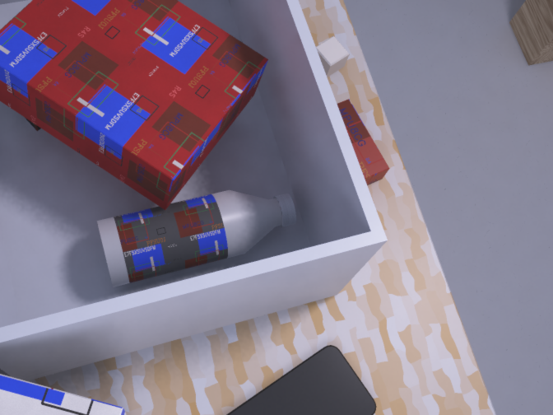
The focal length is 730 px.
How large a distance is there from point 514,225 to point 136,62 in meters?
1.28

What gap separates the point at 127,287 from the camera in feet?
2.21

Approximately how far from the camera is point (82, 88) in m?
0.61

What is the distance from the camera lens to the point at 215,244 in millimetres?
648

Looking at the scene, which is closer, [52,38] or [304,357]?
[52,38]

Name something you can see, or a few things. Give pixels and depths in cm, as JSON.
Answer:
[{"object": "bottle", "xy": [188, 233], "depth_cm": 63.9}, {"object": "cube", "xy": [332, 55], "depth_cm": 77.0}, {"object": "box", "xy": [124, 84], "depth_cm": 62.1}]

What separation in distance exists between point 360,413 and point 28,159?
1.304ft

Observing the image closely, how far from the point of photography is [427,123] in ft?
5.79

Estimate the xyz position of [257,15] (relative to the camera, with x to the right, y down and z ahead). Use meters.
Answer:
(-0.019, -0.188, 0.709)

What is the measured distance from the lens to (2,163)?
69.9 cm

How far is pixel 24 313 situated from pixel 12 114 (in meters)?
0.20

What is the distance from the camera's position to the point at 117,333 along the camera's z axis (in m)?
0.57

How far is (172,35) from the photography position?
654 mm

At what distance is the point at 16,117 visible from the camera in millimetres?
718

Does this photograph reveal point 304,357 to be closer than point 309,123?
No

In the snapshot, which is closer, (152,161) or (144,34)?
(152,161)

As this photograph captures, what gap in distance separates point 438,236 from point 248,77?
1098 mm

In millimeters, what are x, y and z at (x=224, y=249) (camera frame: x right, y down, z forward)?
(-47, 38, 655)
